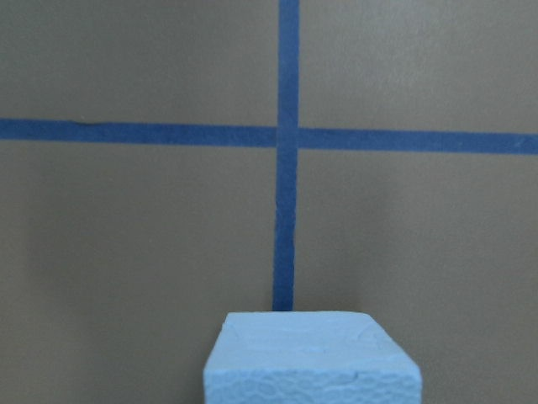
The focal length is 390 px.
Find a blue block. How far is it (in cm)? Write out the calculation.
Position in the image: (273, 357)
Edges: (209, 357), (408, 357)
Apparent size = 408 - 209 = 199 px
Physical size ≈ 6.2 cm
Depth = focal length × physical size / apparent size = 390 × 6.2 / 199 = 12.2 cm
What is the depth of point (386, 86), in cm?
18.5
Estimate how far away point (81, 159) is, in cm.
18.5
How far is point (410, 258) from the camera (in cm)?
18.3
